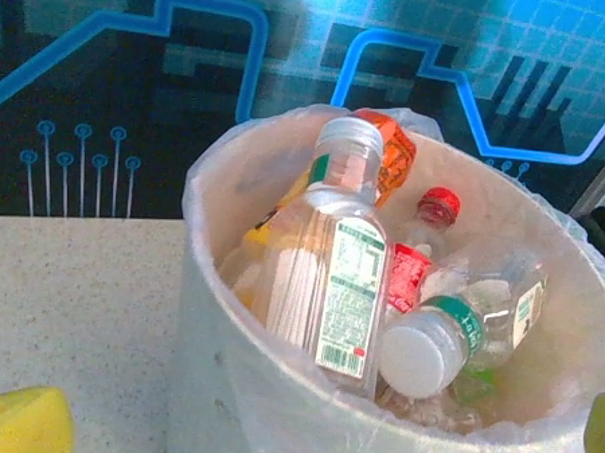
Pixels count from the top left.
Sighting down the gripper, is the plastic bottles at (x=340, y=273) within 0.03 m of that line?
No.
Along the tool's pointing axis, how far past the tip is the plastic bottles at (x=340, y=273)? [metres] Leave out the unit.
0.145
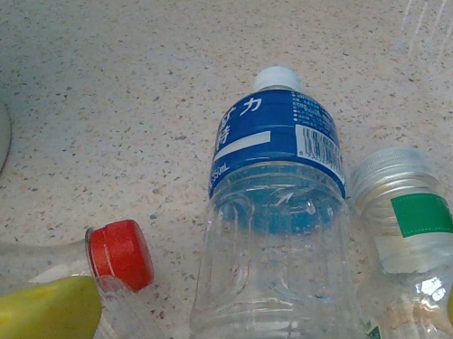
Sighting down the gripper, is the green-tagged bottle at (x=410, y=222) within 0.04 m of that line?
No.
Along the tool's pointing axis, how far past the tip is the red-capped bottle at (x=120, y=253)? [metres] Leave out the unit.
0.040
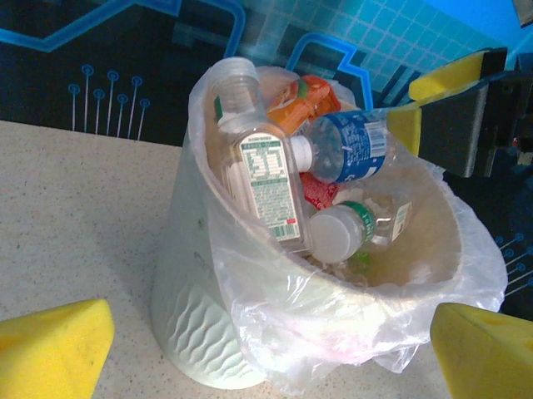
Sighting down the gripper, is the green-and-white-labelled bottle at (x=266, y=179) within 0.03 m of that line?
Yes.
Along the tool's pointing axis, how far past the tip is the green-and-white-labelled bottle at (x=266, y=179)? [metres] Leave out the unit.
0.134
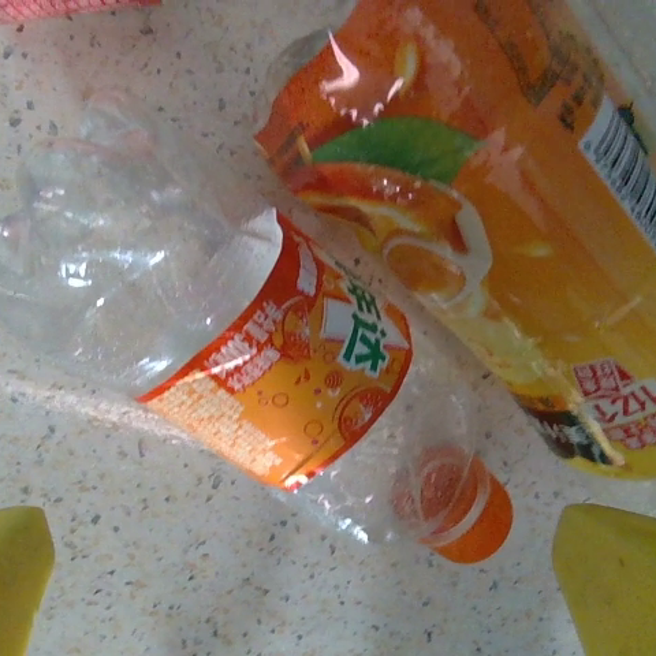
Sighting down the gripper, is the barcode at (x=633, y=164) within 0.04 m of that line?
No.
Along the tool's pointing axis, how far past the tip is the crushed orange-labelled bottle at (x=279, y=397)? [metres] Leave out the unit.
0.026
